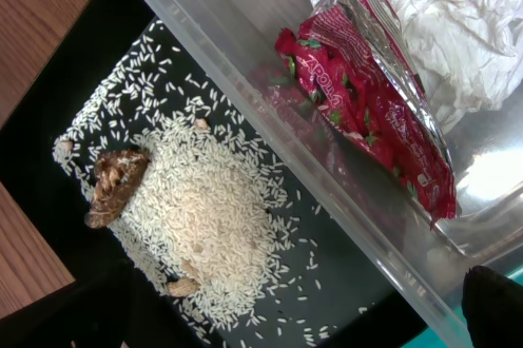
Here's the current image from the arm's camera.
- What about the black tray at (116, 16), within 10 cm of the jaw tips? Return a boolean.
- False
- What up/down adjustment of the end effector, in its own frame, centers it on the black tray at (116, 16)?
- Up: 2 in
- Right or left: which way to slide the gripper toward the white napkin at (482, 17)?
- Right
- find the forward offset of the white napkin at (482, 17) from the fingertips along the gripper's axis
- 4 in
